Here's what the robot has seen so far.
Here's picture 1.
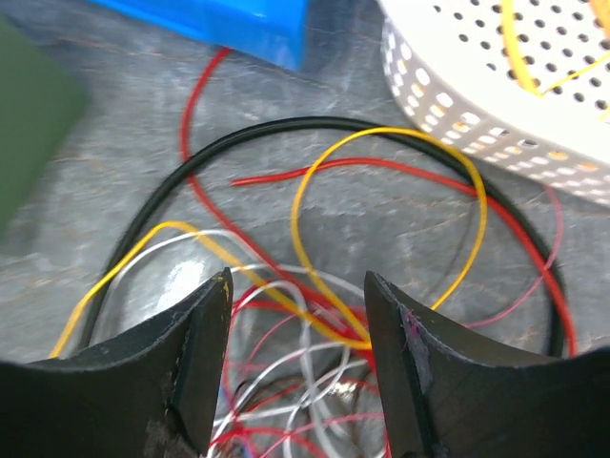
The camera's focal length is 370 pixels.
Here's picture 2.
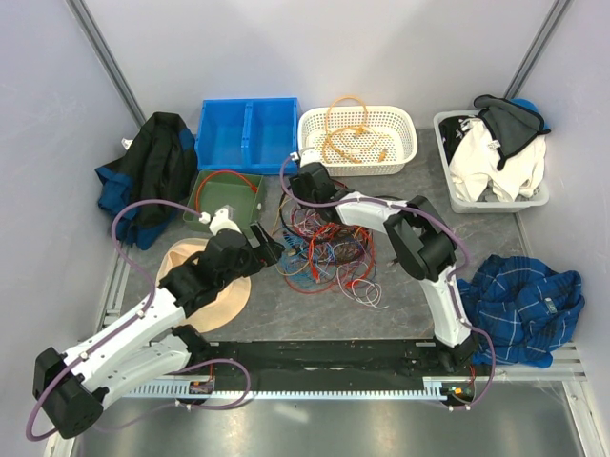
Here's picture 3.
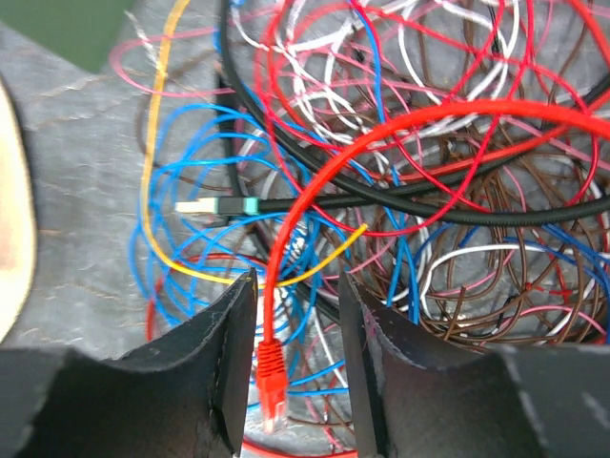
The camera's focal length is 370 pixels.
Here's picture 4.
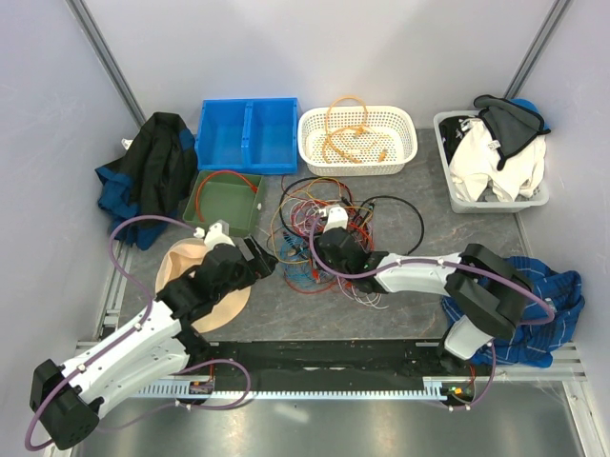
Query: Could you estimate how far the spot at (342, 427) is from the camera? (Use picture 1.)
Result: I'd say 0.170 m.
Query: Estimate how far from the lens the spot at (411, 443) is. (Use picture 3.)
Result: I'd say 0.061 m.
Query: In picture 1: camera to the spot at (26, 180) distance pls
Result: Estimated at 0.174 m.
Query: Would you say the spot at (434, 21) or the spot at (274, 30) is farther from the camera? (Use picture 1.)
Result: The spot at (274, 30) is deeper.
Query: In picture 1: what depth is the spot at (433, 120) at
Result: Its depth is about 0.159 m.
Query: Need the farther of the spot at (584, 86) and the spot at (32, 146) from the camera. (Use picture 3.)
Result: That's the spot at (32, 146).
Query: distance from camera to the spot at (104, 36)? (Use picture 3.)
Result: It's roughly 0.236 m from the lens.
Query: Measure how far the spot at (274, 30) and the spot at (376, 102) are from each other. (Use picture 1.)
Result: roughly 0.070 m
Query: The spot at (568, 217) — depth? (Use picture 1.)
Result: The spot at (568, 217) sits about 0.189 m away.
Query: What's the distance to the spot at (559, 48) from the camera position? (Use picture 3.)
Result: Its depth is about 0.166 m.
